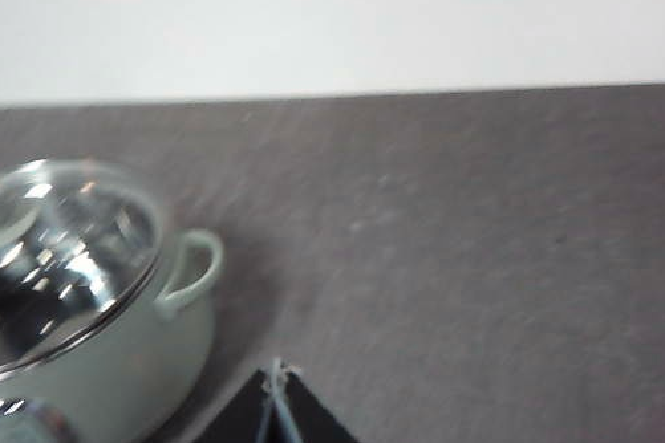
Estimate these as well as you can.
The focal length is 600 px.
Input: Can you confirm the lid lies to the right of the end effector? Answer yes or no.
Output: No
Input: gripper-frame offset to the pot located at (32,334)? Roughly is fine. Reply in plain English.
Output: Move the gripper 21 cm to the left, 17 cm down and 35 cm forward.
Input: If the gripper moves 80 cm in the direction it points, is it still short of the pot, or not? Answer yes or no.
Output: No
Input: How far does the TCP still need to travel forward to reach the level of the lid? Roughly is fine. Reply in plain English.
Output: 36 cm.
